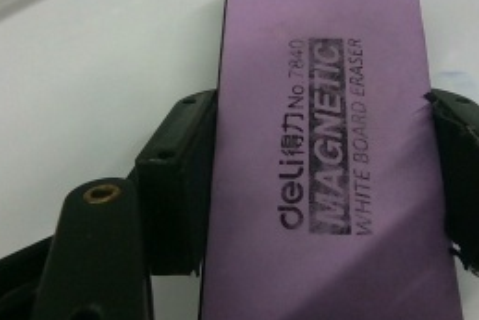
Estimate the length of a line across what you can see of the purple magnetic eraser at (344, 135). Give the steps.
Real size ≈ 4.5 cm
Endpoints: (217, 135), (433, 135)
Size in pixels = 433 − 217 = 216 px
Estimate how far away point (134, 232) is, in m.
0.06
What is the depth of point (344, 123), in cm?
8.3
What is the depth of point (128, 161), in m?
0.12
